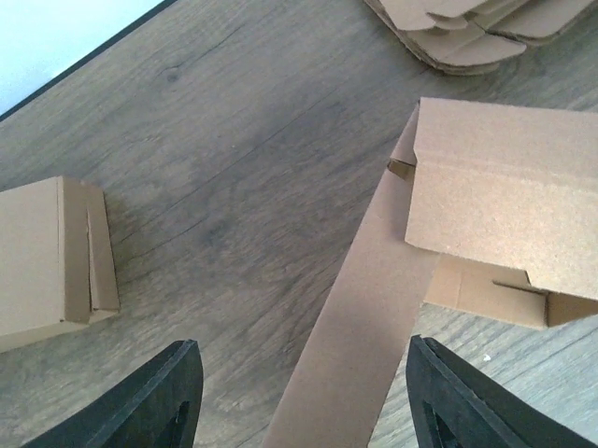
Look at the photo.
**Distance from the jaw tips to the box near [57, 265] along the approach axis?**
About 7.6 in.

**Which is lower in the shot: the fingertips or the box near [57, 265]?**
The fingertips.

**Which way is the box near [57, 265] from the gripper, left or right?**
Left.

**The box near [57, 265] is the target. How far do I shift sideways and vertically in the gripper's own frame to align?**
8.2 in left, 3.4 in down.

